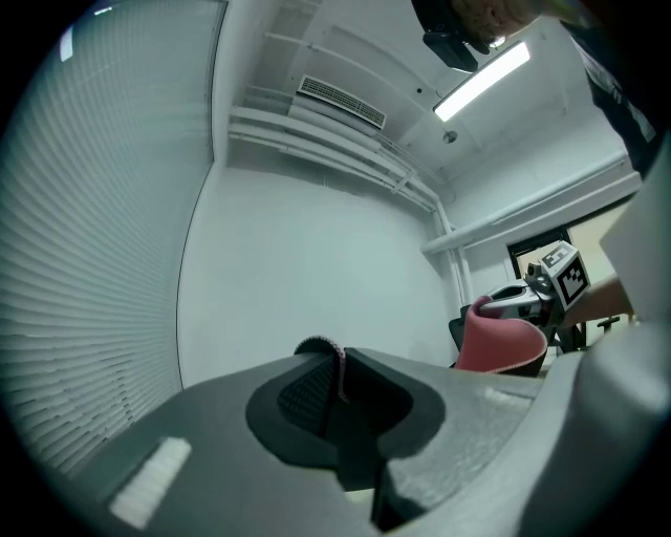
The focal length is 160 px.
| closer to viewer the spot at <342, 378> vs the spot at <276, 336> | the spot at <342, 378> |
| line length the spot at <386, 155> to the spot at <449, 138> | 2.7 feet |
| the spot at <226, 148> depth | 3.3 feet |
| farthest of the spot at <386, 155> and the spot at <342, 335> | the spot at <386, 155> |
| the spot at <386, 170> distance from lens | 5.5 feet |
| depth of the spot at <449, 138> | 4.2 feet |
